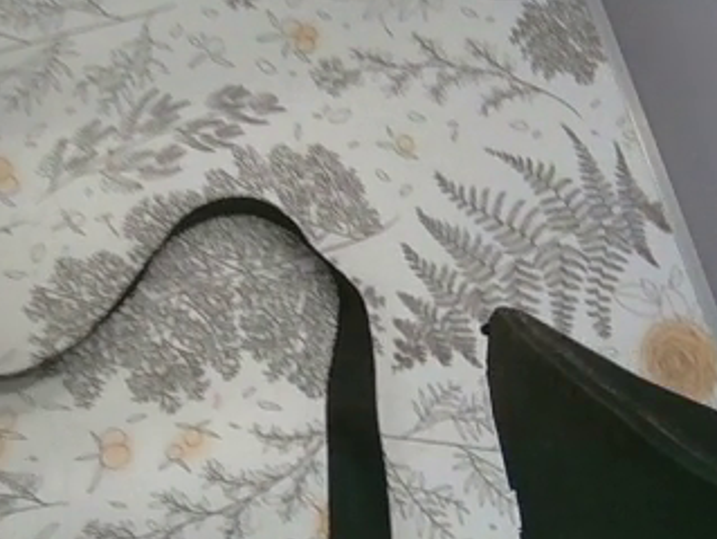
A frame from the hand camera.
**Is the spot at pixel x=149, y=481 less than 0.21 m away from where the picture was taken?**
no

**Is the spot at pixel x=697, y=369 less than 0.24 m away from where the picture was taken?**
no

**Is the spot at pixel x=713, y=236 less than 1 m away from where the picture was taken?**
yes

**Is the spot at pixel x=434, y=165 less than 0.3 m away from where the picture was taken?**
no

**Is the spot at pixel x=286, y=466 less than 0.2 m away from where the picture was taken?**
no

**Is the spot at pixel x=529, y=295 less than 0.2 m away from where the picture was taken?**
no

